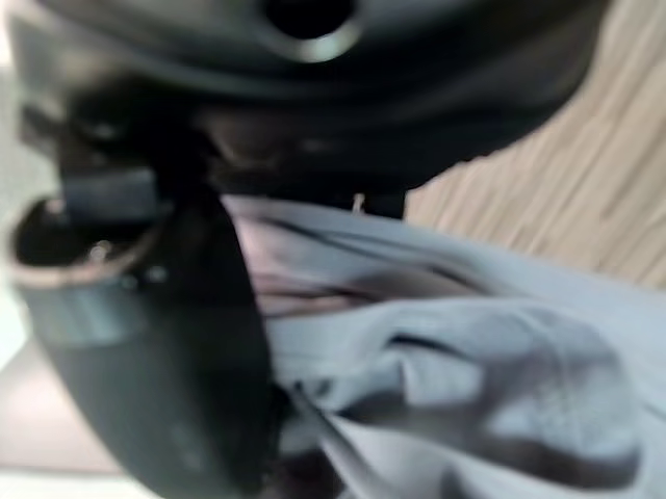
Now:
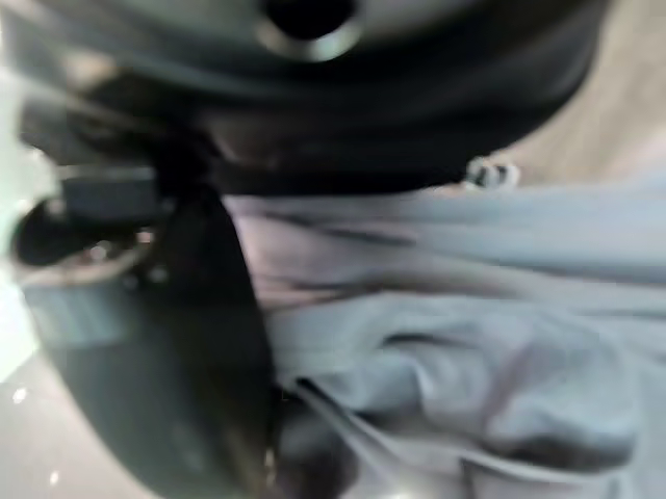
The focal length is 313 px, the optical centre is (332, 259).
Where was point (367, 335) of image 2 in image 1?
moved
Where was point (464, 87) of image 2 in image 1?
on the gripper
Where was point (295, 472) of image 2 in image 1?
moved
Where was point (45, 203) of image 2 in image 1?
on the gripper
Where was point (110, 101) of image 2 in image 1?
on the gripper
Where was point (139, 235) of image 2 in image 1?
on the gripper
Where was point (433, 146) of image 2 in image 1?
on the gripper
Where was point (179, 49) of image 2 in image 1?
on the gripper
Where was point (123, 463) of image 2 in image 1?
on the gripper
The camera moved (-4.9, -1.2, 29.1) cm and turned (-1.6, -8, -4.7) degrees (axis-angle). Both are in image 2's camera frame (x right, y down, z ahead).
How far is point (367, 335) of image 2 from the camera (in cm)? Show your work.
Match in image 1: it moved, so can't triangulate
Depth by eye: about 9.8 cm
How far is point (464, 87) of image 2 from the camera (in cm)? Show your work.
Match in image 1: it moves with the camera, so can't triangulate
Depth by eye: about 7.6 cm
